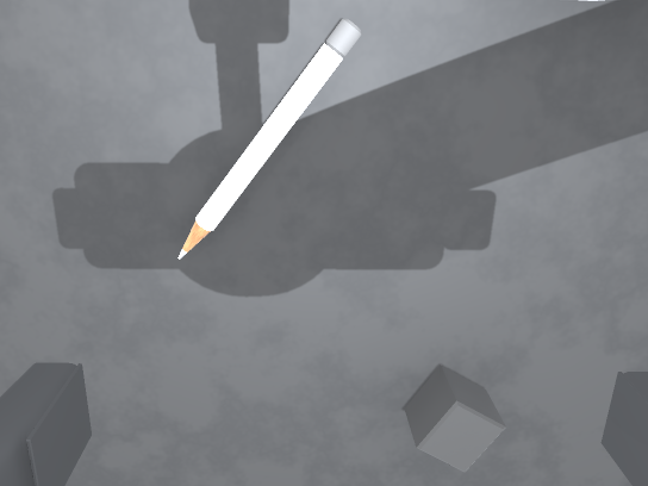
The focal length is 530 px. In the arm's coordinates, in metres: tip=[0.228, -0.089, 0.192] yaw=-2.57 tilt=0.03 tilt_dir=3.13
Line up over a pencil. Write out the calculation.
Pencil: at (274, 130)
Where the gripper would land: (318, 220)
Error right in the image ≈ -0.017 m
Error up in the image ≈ 0.038 m
Image right, in the arm's axes = (cos(yaw), sin(yaw)) = (cos(-2.57), sin(-2.57)) = (-0.841, -0.541)
Image up, in the arm's axes = (-sin(yaw), cos(yaw)) = (0.541, -0.841)
Move = error right × image right + error up × image up = -0.017 × (-0.841, -0.541) + 0.038 × (0.541, -0.841) = (0.035, -0.023) m
Goal = tip + move = (0.228, -0.089) + (0.035, -0.023) = (0.263, -0.112) m
Length of the move = √(0.035² + (-0.023)²) = 0.042 m
Lined up before moving (within 0.02 m)? 0.042 ≥ 0.02, so no
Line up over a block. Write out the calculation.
Block: at (453, 419)
Where the gripper would land: (318, 220)
Error right in the image ≈ 0.056 m
Error up in the image ≈ -0.076 m
Image right, in the arm's axes = (cos(yaw), sin(yaw)) = (cos(-2.57), sin(-2.57)) = (-0.841, -0.541)
Image up, in the arm's axes = (-sin(yaw), cos(yaw)) = (0.541, -0.841)
Move = error right × image right + error up × image up = 0.056 × (-0.841, -0.541) + (-0.076) × (0.541, -0.841) = (-0.088, 0.034) m
Goal = tip + move = (0.228, -0.089) + (-0.088, 0.034) = (0.140, -0.055) m
Length of the move = √((-0.088)² + 0.034²) = 0.094 m
Lined up before moving (within 0.02 m)? 0.094 ≥ 0.02, so no
